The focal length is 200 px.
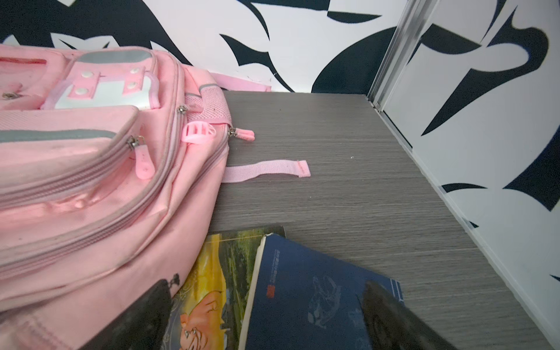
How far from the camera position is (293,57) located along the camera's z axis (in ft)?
1.334

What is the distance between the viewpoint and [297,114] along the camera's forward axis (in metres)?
0.364

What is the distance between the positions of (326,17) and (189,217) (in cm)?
40.6

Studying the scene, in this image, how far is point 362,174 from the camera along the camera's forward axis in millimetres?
275

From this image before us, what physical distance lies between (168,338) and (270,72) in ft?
1.418

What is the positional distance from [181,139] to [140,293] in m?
0.146

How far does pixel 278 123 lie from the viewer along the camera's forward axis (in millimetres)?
340

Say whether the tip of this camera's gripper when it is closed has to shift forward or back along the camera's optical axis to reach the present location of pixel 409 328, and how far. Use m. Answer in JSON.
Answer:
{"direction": "back", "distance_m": 0.030}

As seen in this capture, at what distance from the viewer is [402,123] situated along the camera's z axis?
0.412 meters

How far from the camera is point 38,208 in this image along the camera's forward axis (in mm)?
131

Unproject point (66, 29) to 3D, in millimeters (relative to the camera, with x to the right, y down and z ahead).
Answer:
(-359, -247, 349)

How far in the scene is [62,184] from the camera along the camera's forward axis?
5.13 inches

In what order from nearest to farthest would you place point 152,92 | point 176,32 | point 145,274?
point 145,274 → point 152,92 → point 176,32

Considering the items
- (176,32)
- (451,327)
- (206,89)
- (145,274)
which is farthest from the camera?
(176,32)

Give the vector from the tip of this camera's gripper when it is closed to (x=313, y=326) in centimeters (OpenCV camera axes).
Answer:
(3.3, 4.8, 4.3)

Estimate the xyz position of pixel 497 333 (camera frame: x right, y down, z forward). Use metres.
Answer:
(0.194, 0.123, 0.166)

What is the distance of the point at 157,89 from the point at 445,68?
1.472 feet

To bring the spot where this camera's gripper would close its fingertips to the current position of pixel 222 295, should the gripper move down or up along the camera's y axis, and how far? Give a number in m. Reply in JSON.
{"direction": "down", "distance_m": 0.040}

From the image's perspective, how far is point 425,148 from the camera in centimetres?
35.9

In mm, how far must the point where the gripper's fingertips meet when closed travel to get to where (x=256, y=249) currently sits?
93

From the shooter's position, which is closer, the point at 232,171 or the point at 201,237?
the point at 201,237

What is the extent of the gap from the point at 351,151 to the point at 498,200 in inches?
7.44

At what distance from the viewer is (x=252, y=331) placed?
0.403ft

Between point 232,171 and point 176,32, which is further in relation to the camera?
point 176,32

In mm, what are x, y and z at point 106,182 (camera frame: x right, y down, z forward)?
(-126, 4, 152)

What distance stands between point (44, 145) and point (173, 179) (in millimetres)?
89

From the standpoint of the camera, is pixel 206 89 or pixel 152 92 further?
pixel 206 89
